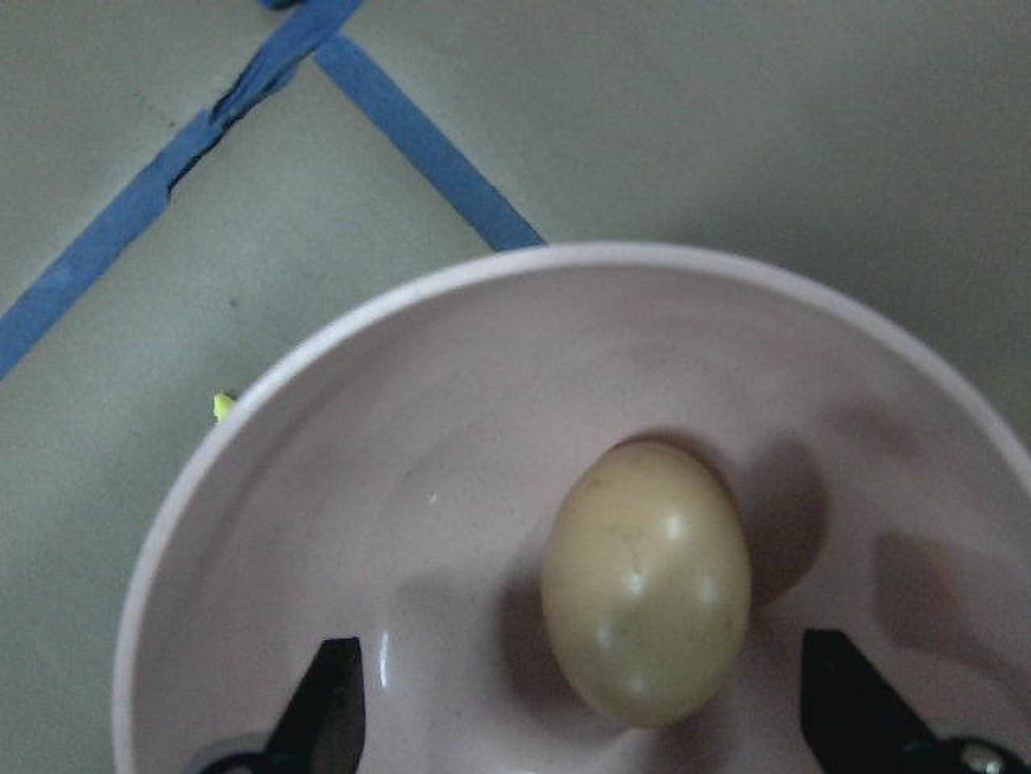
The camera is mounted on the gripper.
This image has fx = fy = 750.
[request] will need to grip the egg, how wide is it
[reply] About 4.1cm.
[request] Tell me the distance from the camera to the egg.
[reply] About 14.1cm.
